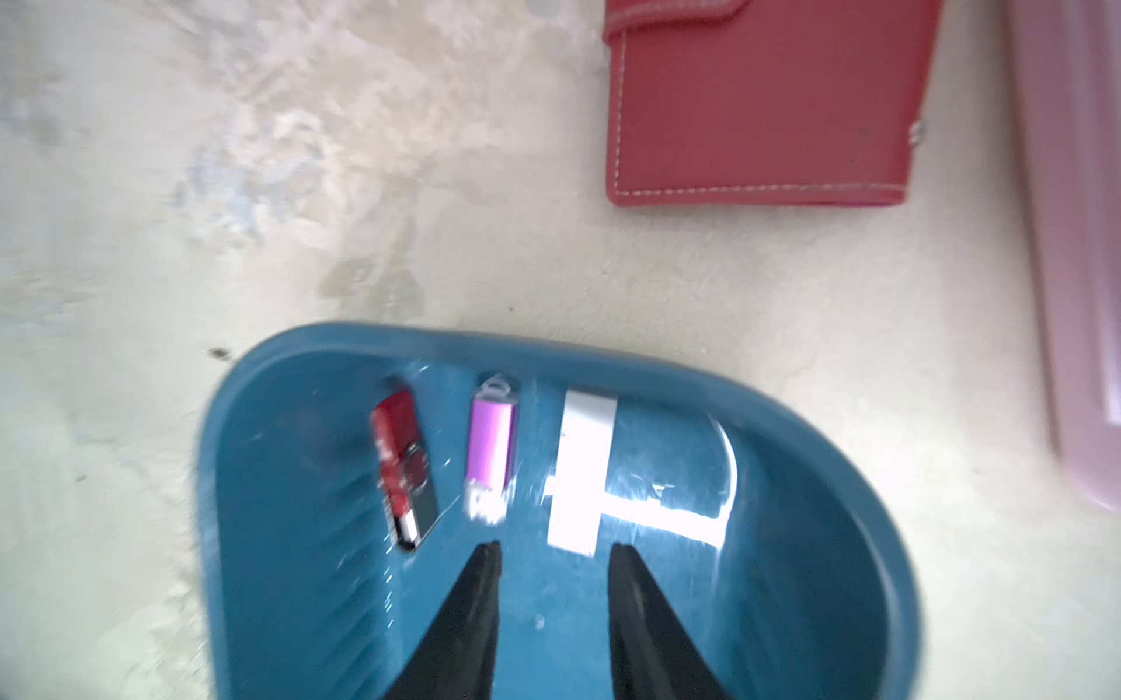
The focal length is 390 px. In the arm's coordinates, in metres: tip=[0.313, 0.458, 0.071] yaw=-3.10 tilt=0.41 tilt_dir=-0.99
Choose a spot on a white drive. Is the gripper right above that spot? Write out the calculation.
White drive: at (582, 471)
Going straight down, the gripper lands at: (588, 474)
Gap right in the image ≈ -0.002 m
Gap up in the image ≈ 0.001 m
Image right, in the arm's axes = (cos(yaw), sin(yaw)) = (cos(-3.10), sin(-3.10)) = (-0.999, -0.042)
Image up, in the arm's axes = (-sin(yaw), cos(yaw)) = (0.042, -0.999)
Move = gap right × image right + gap up × image up = -0.002 × (-0.999, -0.042) + 0.001 × (0.042, -0.999) = (0.002, -0.001) m
New position = tip + move = (0.313, 0.458) + (0.002, -0.001) = (0.315, 0.457) m
Length of the move = √(0.002² + (-0.001)²) = 0.002 m
Lined up (within 0.02 m)? 0.002 < 0.02, so yes
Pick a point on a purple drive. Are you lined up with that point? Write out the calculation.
Purple drive: at (492, 447)
Going straight down, the gripper lands at: (588, 474)
Gap right in the image ≈ -0.036 m
Gap up in the image ≈ 0.009 m
Image right, in the arm's axes = (cos(yaw), sin(yaw)) = (cos(-3.10), sin(-3.10)) = (-0.999, -0.042)
Image up, in the arm's axes = (-sin(yaw), cos(yaw)) = (0.042, -0.999)
Move = gap right × image right + gap up × image up = -0.036 × (-0.999, -0.042) + 0.009 × (0.042, -0.999) = (0.036, -0.007) m
New position = tip + move = (0.313, 0.458) + (0.036, -0.007) = (0.349, 0.451) m
Length of the move = √(0.036² + (-0.007)²) = 0.037 m
Lined up (within 0.02 m)? 0.037 ≥ 0.02, so no
